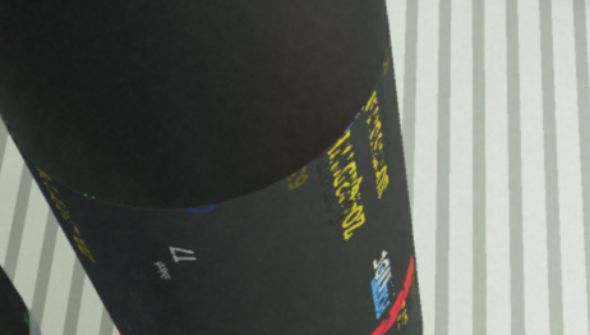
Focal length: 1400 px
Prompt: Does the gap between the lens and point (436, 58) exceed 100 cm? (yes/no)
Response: No

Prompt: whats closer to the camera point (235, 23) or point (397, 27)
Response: It looks like point (235, 23) is nearer.

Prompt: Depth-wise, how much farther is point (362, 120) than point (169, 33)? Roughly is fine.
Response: Approximately 6 cm.

